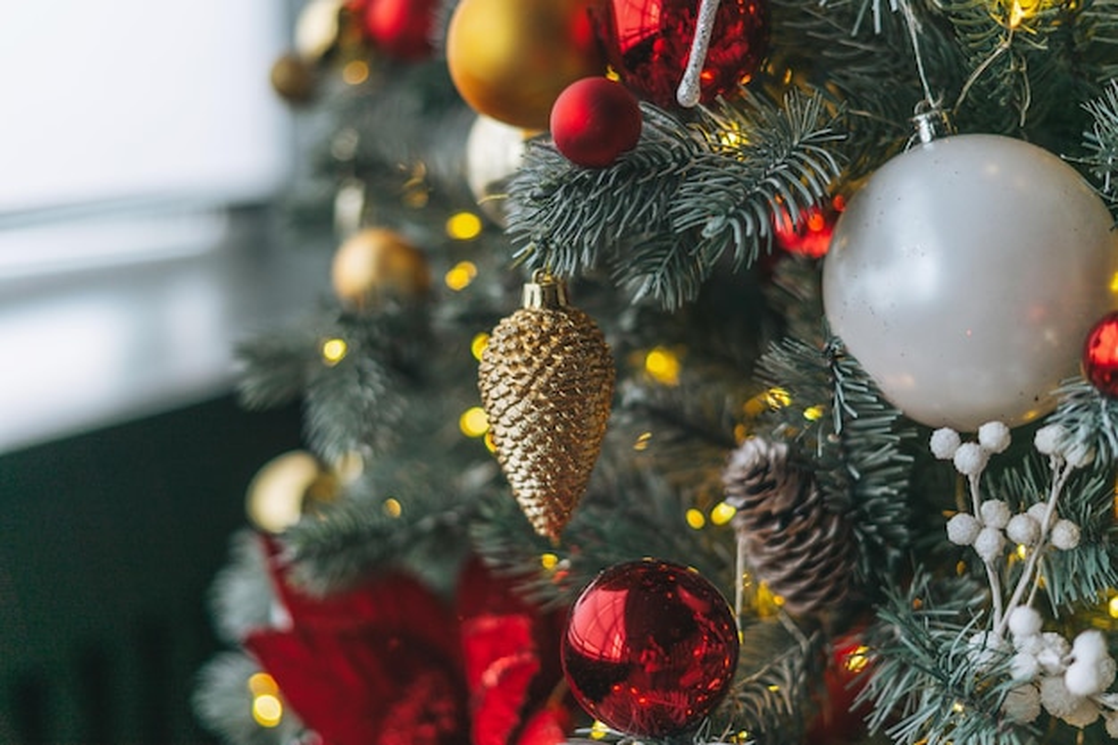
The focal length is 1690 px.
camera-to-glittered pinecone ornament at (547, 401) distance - 60.0cm.
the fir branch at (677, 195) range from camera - 59.2cm.
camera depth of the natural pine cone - 61.9cm.
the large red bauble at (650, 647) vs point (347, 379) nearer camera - The large red bauble at (650, 647).
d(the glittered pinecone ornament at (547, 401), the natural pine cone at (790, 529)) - 10.3cm.
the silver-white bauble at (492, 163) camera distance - 76.0cm.
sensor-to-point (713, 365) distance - 77.7cm.
